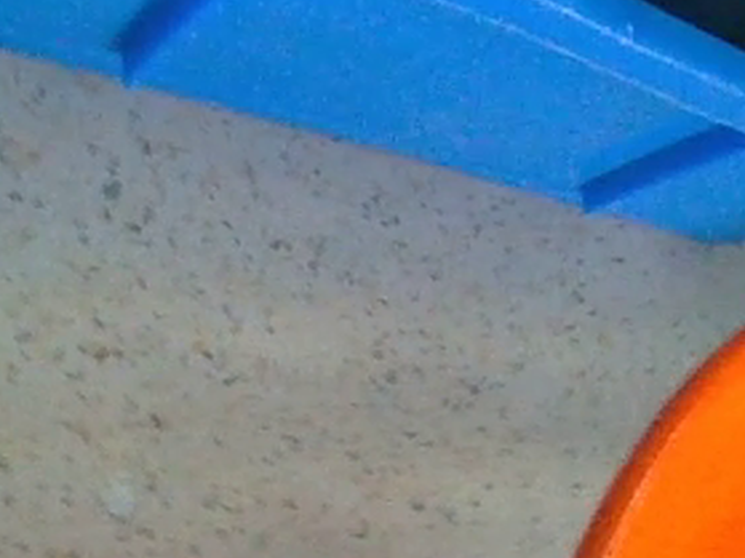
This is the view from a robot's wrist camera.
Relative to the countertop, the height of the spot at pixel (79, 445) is 0 millimetres.
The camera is 221 millimetres above the countertop.
